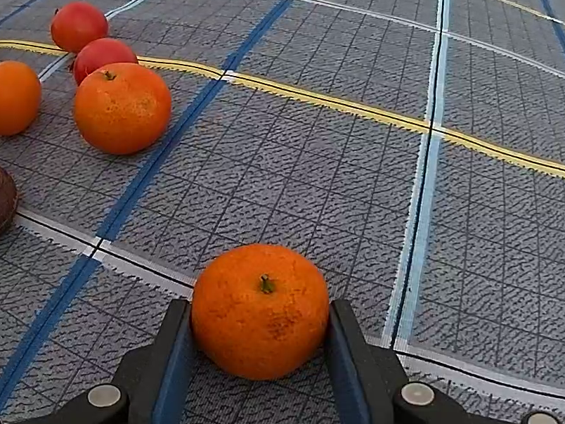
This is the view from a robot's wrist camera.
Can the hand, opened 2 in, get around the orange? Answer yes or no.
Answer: Yes.
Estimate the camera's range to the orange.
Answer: 4.1 in.
